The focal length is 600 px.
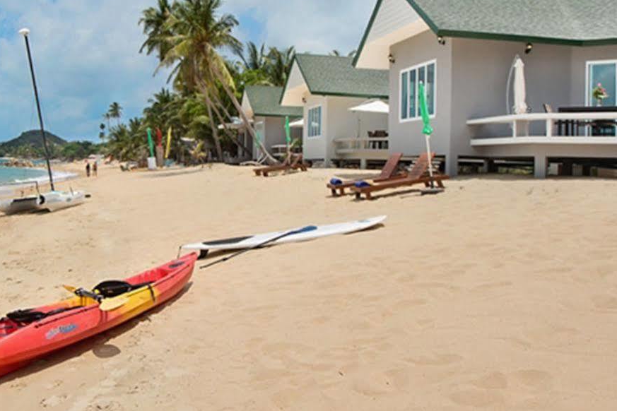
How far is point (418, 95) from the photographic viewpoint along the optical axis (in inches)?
736

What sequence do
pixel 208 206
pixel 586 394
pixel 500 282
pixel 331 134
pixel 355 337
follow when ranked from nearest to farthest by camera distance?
pixel 586 394 < pixel 355 337 < pixel 500 282 < pixel 208 206 < pixel 331 134

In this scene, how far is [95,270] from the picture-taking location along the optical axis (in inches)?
389

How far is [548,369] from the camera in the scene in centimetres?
445

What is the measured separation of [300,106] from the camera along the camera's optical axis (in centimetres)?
3929

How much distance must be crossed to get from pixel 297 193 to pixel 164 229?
4096 millimetres

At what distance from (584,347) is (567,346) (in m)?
0.11

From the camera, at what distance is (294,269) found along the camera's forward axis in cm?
792

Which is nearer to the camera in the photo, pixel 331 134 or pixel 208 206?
pixel 208 206

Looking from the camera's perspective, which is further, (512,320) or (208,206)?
(208,206)

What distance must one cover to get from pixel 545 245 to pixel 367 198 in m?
6.25

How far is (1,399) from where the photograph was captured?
5033 mm

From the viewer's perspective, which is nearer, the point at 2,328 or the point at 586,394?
the point at 586,394

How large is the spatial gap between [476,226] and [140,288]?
5243mm

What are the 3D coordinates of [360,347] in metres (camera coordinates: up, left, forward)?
(-1.14, -0.39, 5.11)

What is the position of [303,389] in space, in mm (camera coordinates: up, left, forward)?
(-1299, 67, 4447)

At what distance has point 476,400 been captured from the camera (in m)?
4.08

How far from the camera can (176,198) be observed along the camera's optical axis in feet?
63.6

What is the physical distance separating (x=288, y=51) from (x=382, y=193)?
43.1 m

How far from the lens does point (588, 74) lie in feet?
57.6

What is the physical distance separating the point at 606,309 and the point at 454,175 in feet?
37.9

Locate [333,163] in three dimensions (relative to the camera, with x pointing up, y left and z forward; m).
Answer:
(2.11, -1.02, 29.01)

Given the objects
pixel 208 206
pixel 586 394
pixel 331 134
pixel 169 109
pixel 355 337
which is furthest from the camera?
pixel 169 109
